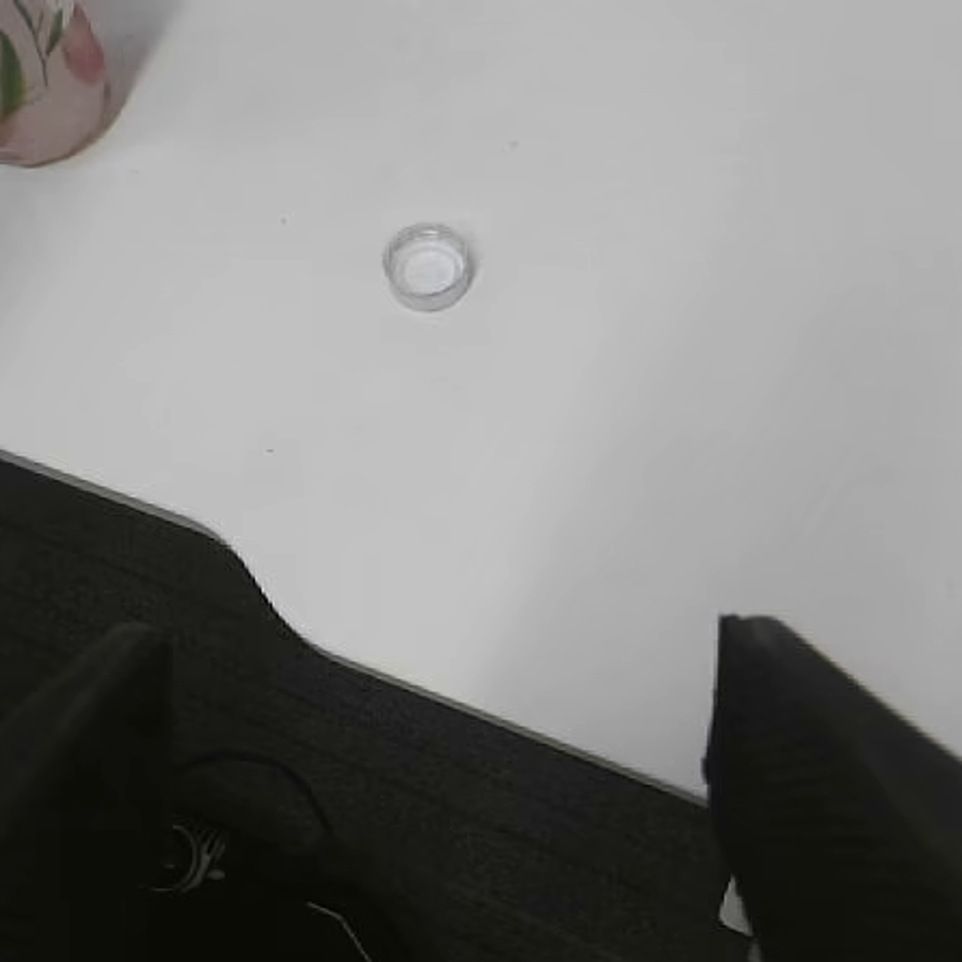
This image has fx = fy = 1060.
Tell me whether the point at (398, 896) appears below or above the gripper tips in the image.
below
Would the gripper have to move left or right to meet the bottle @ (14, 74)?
left
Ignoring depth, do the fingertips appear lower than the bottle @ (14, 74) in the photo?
yes
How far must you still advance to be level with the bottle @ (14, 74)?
295mm
